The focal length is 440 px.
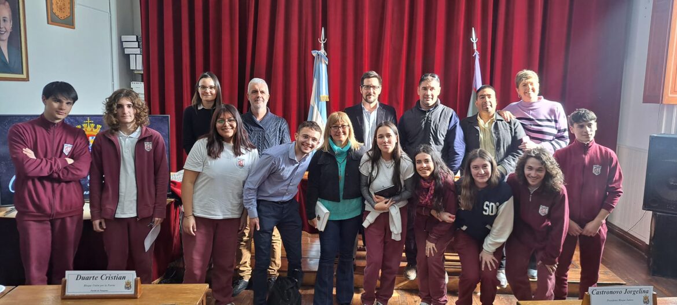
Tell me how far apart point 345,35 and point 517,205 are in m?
2.50

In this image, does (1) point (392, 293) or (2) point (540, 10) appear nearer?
(1) point (392, 293)

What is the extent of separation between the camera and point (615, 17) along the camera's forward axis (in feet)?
13.4

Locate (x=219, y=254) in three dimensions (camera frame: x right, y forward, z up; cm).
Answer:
(-71, 262, -61)

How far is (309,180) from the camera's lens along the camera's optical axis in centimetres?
265

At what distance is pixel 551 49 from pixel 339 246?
2929 millimetres

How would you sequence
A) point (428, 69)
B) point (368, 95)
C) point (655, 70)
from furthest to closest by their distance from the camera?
point (428, 69), point (655, 70), point (368, 95)

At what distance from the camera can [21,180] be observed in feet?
8.00

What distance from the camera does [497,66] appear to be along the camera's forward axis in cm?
420

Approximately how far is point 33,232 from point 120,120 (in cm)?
79

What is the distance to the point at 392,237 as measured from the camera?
2604mm

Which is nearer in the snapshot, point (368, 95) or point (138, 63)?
point (368, 95)

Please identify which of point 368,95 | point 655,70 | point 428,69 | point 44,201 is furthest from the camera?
point 428,69

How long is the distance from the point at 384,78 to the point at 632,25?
234 cm

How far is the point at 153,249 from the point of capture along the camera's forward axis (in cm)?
288

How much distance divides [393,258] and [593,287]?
1.13m

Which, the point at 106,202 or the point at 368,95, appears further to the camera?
the point at 368,95

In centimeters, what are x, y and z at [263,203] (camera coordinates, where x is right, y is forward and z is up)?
(-45, 261, -30)

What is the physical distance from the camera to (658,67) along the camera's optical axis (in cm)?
356

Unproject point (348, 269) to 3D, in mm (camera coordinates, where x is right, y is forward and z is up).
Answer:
(58, 2676, -714)

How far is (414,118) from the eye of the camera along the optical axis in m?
3.05

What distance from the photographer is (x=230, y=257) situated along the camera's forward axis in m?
2.63

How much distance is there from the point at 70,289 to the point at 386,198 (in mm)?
1623
